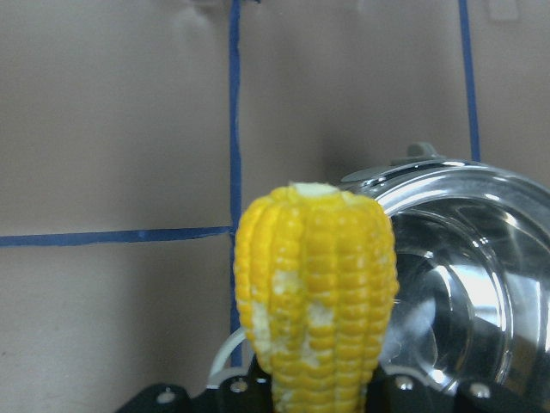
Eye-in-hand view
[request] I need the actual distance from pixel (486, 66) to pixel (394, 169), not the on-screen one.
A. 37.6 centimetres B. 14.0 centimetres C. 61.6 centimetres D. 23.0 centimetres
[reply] D.
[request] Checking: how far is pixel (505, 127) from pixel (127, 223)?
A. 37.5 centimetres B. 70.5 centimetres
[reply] A.
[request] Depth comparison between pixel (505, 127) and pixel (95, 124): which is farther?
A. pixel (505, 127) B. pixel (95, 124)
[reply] A.
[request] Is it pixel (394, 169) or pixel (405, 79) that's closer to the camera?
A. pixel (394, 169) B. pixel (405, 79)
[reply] A.
